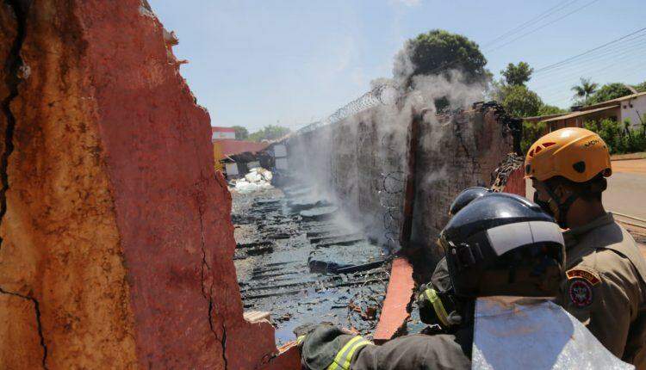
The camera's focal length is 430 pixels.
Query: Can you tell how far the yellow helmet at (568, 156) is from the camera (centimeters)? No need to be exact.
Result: 132
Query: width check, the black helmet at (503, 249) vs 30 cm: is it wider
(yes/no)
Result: No
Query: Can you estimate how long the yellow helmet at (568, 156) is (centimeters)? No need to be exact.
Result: 26
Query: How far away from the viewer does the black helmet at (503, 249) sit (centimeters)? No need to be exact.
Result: 103
